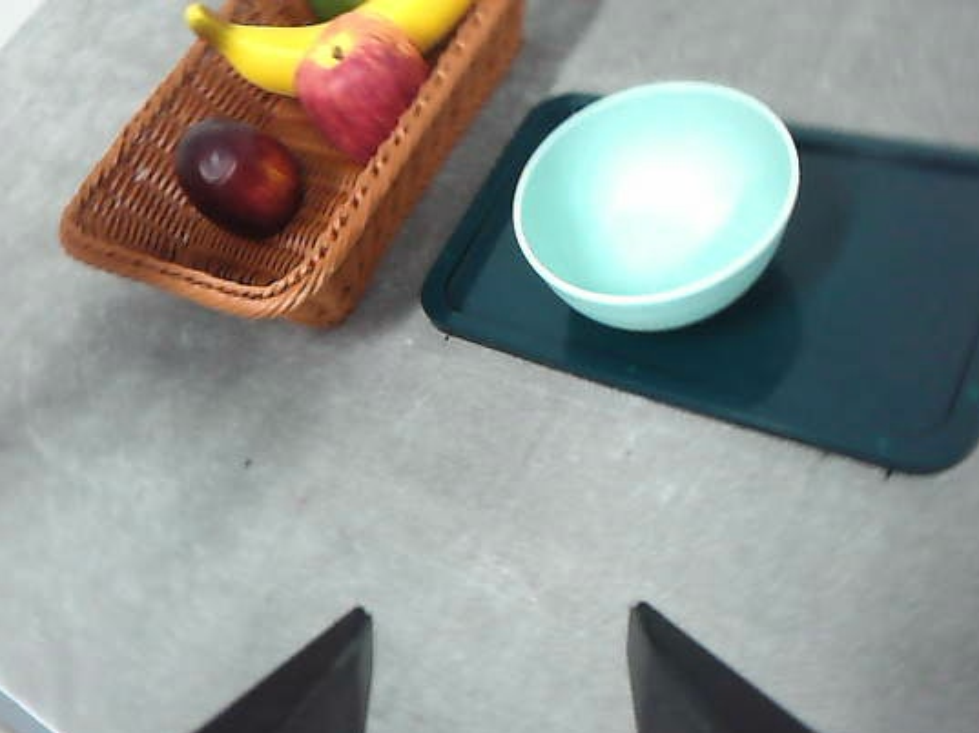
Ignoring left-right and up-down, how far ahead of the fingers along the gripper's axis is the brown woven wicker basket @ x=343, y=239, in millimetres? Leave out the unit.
294

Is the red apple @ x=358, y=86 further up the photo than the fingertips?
Yes

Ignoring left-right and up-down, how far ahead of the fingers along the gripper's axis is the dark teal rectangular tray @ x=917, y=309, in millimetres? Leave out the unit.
243

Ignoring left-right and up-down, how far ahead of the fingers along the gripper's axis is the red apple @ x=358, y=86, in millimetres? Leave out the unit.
361

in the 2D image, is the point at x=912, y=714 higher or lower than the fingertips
Lower

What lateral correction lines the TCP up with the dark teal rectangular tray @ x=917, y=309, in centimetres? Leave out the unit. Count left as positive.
-17.9

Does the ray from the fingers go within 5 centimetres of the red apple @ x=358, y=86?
No

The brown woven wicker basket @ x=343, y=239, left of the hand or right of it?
left

